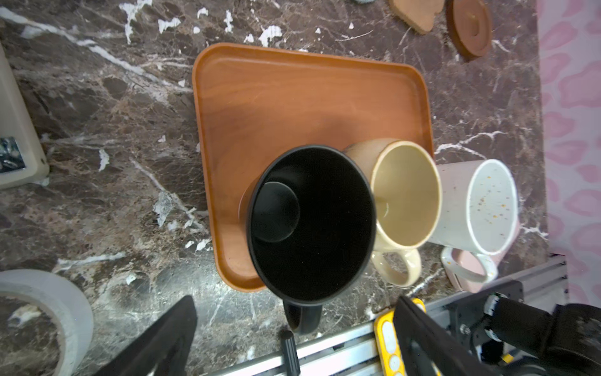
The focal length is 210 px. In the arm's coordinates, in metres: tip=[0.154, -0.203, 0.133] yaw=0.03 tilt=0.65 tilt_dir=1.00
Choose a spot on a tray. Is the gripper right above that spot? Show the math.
Tray: pixel (276, 99)
Where the gripper would land: (273, 289)
Error right in the picture ≈ 0.035 m
Error up in the picture ≈ 0.147 m
Picture right, in the arm's axes = (cos(yaw), sin(yaw)) = (cos(0.03), sin(0.03)) = (1.000, 0.030)
Picture up, in the arm's axes = (-sin(yaw), cos(yaw)) = (-0.030, 1.000)
Move = error right × picture right + error up × picture up = 0.035 × (1.000, 0.030) + 0.147 × (-0.030, 1.000) = (0.031, 0.148) m
Target = tip + move = (0.154, -0.203) + (0.031, 0.148) = (0.185, -0.055) m
Length of the move = √(0.031² + 0.148²) = 0.151 m
Lined up (within 0.02 m)? 0.151 ≥ 0.02, so no
